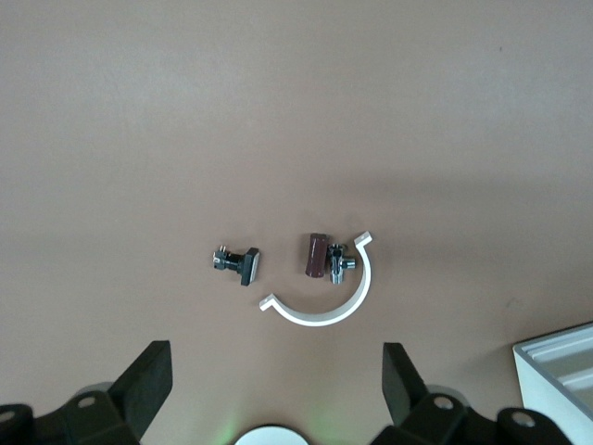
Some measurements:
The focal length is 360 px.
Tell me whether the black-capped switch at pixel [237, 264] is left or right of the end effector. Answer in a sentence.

To center on the black-capped switch at pixel [237, 264], the arm must translate left.

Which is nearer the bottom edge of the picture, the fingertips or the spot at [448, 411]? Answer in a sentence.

The spot at [448, 411] is closer to the bottom edge than the fingertips.

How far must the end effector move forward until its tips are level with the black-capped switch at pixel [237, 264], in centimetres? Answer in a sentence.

Along the tool axis, the black-capped switch at pixel [237, 264] sits beyond the tool tip by 35.6 centimetres.

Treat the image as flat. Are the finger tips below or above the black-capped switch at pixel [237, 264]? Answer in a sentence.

In the image, the finger tips are below the black-capped switch at pixel [237, 264].

